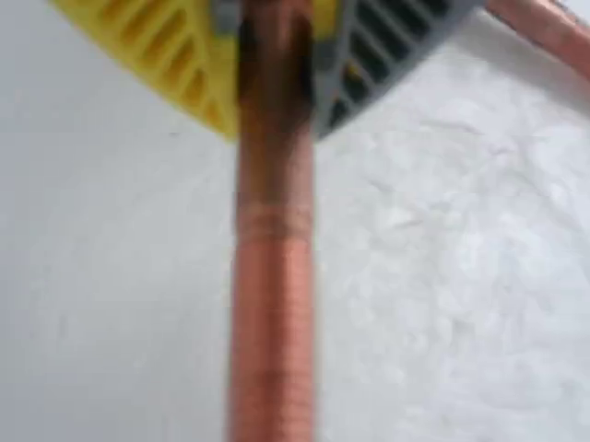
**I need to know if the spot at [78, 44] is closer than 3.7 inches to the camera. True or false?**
false

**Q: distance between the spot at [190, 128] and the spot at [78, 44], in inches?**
Best guess: 1.8 inches.

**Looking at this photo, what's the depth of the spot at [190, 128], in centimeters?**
It's about 15.8 centimeters away.

